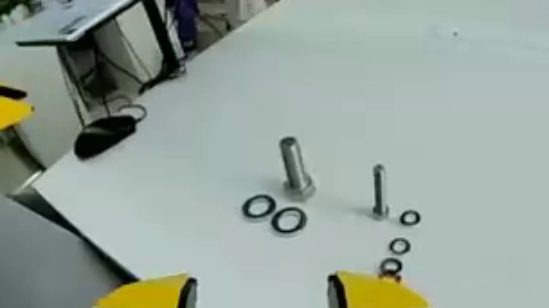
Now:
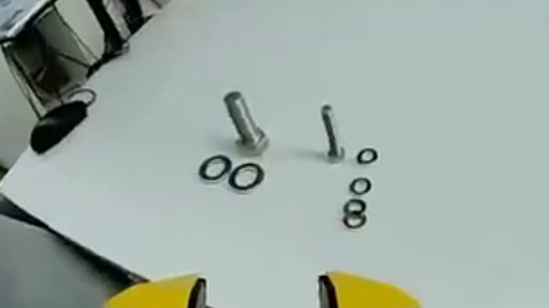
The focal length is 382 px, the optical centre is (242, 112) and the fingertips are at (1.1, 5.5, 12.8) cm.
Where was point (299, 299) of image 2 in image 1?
out of view
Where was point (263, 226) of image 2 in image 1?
[300, 272]
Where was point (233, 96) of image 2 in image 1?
[288, 141]
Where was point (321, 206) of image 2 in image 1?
[359, 260]
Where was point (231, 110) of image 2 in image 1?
[284, 154]
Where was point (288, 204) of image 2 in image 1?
[327, 254]
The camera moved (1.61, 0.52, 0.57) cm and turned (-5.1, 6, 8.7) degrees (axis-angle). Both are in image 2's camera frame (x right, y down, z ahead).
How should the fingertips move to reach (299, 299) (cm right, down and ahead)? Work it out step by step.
Same point in image 1: out of view, so can't triangulate
Depth: about 25.4 cm
Right of the camera: about 4.2 cm
Down from the camera: about 13.7 cm
From the fingertips = (right, down, depth) - fingertips = (4.2, 13.7, 25.4) - (1.1, 5.5, 12.8) = (3.1, 8.2, 12.6) cm
Would the fingertips close on that exact spot? no
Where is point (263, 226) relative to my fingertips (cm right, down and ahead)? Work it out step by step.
Same point in image 1: (300, 272)
Lens distortion: too large to triangulate
Depth: about 31.6 cm
Right of the camera: about 1.8 cm
Down from the camera: about 9.7 cm
From the fingertips = (right, down, depth) - fingertips = (1.8, 9.7, 31.6) - (1.1, 5.5, 12.8) = (0.7, 4.2, 18.8) cm
Would the fingertips close on that exact spot? no
